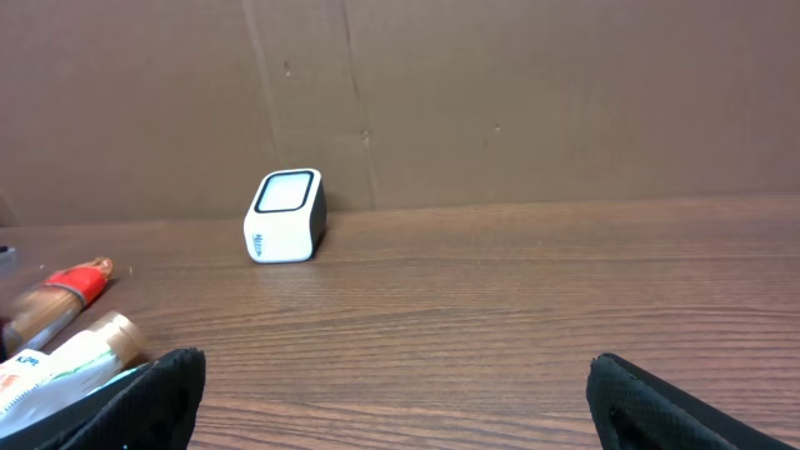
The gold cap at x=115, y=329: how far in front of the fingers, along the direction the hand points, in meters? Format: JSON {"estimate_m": 0.209}
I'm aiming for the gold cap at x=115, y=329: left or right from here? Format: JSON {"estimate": "left"}
